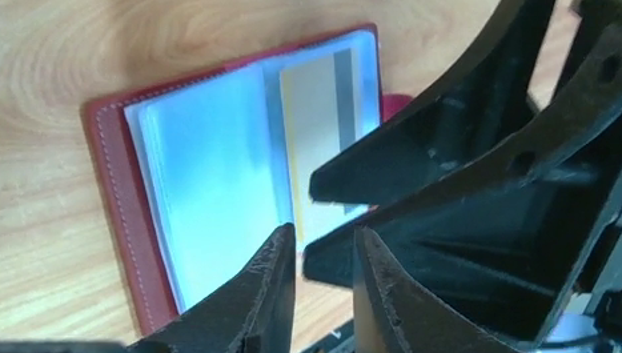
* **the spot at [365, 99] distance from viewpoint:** 12 inches.
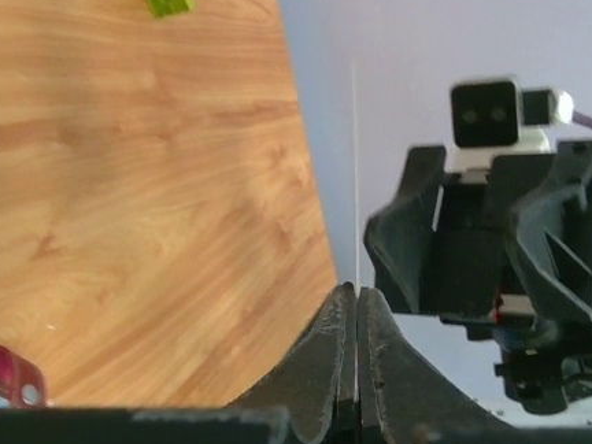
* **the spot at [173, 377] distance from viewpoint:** 17 inches.
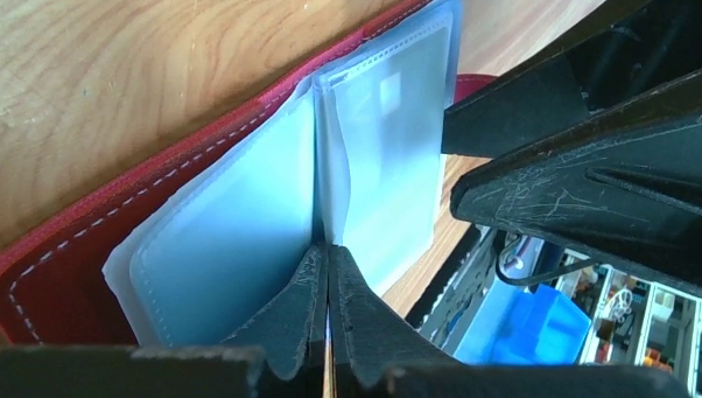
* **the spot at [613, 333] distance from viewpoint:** 197 inches.
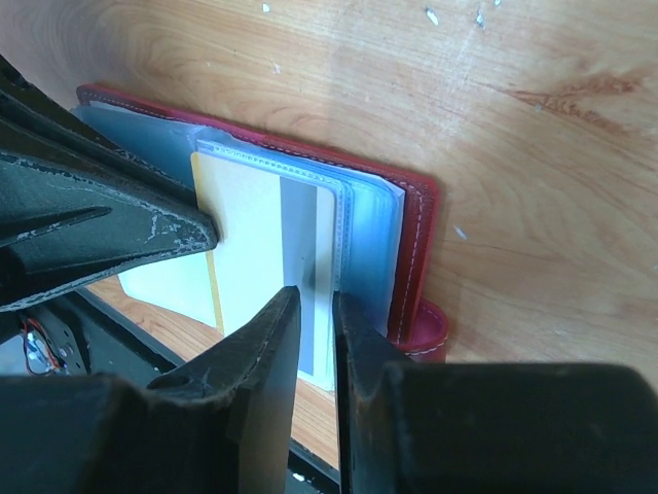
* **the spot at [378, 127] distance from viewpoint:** 5 inches.
